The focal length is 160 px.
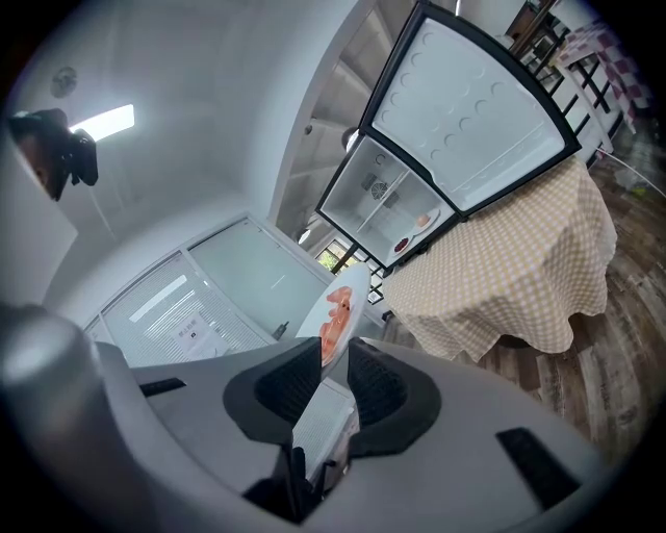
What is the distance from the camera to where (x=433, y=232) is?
1.790 feet

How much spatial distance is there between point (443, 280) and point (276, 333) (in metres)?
1.460

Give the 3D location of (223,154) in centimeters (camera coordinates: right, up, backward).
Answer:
(-164.9, 158.7, -179.9)

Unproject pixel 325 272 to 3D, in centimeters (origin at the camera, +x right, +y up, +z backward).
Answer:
(-10.7, -14.2, -195.6)

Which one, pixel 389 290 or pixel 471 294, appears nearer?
pixel 471 294

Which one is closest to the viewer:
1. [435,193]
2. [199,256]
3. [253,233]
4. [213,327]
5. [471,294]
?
[471,294]

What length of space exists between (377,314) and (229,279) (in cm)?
165.1

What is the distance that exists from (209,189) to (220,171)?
38.5 centimetres

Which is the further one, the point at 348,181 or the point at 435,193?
the point at 348,181

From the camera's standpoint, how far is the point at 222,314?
1.242m

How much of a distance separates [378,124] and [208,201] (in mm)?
2438

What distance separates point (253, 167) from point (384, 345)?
7.566ft

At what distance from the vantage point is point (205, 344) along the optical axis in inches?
40.87

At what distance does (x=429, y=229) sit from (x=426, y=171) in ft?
0.772

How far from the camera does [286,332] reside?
1.432m

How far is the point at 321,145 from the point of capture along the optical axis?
3.378 metres

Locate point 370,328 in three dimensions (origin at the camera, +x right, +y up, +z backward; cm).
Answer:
(42.3, -76.9, -168.5)

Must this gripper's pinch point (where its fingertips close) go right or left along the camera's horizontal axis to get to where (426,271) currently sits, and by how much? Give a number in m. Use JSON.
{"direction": "right", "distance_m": 0.332}

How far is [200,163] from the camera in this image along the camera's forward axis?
72.94 inches

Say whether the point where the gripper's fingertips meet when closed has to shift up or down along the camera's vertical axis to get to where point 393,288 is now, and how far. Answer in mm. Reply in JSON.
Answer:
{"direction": "down", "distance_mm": 71}

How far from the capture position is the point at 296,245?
6.685 ft

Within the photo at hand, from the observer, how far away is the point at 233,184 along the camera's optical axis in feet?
6.786

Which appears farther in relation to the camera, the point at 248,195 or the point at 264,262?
the point at 248,195

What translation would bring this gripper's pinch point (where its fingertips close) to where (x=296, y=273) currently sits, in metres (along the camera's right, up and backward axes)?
(-0.445, -0.095, -1.745)

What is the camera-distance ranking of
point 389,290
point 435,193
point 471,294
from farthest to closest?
1. point 389,290
2. point 435,193
3. point 471,294

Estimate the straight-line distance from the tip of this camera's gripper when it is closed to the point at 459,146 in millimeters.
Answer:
506

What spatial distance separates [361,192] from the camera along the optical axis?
787mm
